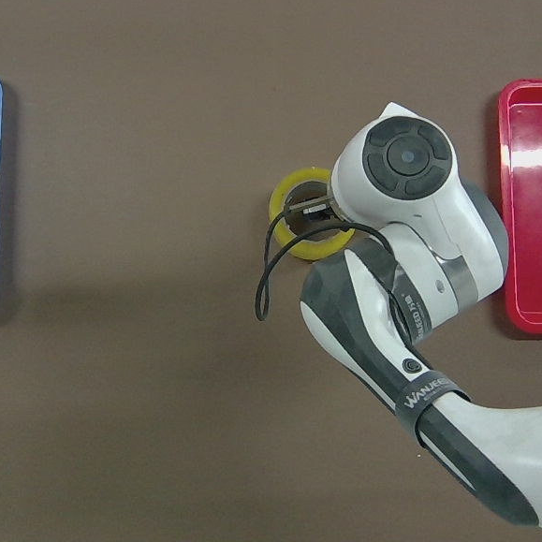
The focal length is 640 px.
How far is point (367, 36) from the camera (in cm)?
88.6
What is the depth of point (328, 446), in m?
0.83
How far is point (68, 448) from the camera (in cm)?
82.6
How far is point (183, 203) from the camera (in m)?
0.86
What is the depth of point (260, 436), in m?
0.83
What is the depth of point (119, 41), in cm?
88.6
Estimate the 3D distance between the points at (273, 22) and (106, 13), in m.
0.23
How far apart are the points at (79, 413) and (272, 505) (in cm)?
27.7
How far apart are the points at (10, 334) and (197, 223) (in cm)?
28.5
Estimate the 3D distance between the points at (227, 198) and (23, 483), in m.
0.45
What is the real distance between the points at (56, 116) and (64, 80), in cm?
5.2
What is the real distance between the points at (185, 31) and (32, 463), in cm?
60.6
